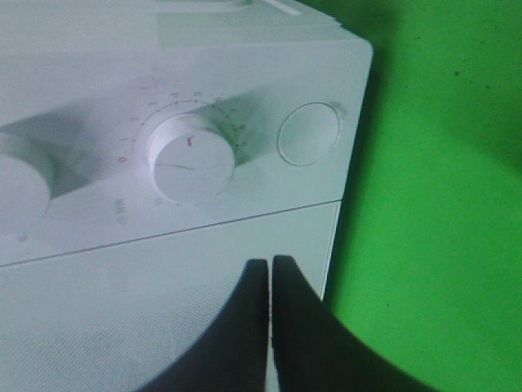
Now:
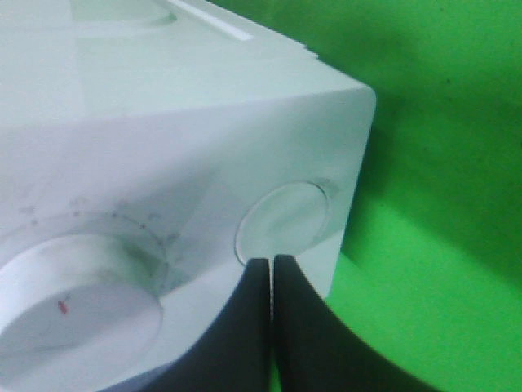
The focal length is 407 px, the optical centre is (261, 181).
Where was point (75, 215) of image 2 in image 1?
[195, 101]
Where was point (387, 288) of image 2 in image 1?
[381, 192]
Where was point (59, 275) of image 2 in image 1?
[188, 127]
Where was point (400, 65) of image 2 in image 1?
[392, 35]
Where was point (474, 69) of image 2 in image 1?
[430, 33]
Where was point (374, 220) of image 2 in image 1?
[376, 145]
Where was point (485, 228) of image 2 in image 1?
[435, 133]
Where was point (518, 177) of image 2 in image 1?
[450, 96]
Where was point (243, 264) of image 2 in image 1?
[282, 156]
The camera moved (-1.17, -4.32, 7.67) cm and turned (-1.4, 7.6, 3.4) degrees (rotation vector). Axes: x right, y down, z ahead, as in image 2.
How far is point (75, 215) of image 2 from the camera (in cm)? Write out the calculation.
Same point in image 1: (195, 101)
Lens distortion: small
Corrected for the turn = (195, 101) rotated by (1.4, -7.6, -3.4) degrees = (132, 94)
Disparity in y = 94 - 215 = -121 px
Pixels from centre = 94 - 181 = -87 px
Depth = (focal length * move down - pixels from centre * move ahead) / disparity = (407 * (-4.32) - (-87) * 7.67) / (-121) = (-1758.24 - (-667.29)) / (-121) = -1090.95 / (-121) = 9.0 cm
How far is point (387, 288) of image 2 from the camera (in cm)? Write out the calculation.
Same point in image 1: (381, 192)
Lens distortion: small
Corrected for the turn = (381, 192) rotated by (1.4, -7.6, -3.4) degrees = (324, 177)
Disparity in y = 177 - 288 = -111 px
Pixels from centre = 177 - 181 = -4 px
Depth = (focal length * move down - pixels from centre * move ahead) / disparity = (407 * (-4.32) - (-4) * 7.67) / (-111) = (-1758.24 - (-30.68)) / (-111) = -1727.56 / (-111) = 15.6 cm
